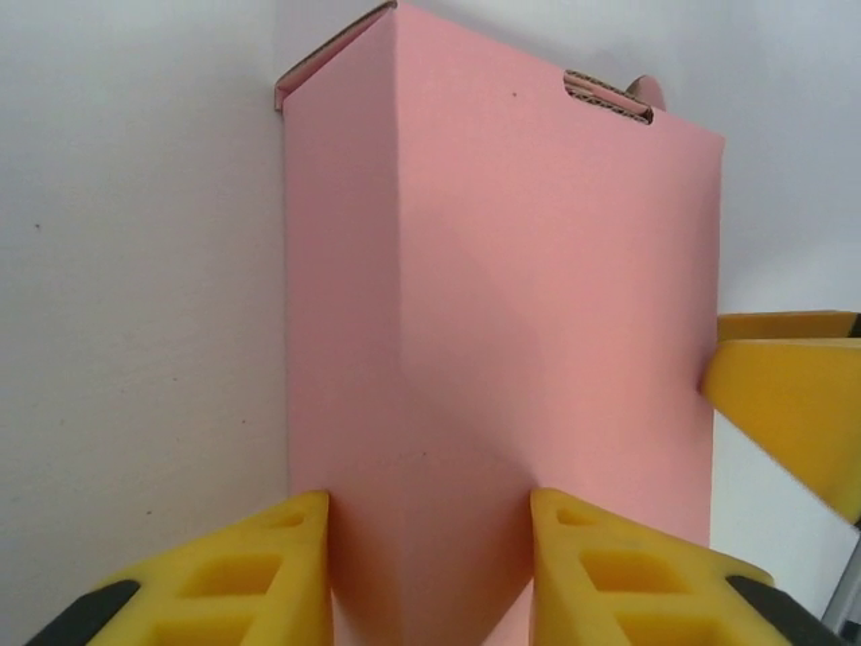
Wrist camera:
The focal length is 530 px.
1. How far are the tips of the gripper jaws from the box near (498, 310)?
0.038m
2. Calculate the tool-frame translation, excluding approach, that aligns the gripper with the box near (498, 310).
right by 0.010m; up by 0.035m
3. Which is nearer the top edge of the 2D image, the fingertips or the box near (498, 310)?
the box near (498, 310)
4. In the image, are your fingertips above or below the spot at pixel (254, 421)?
below
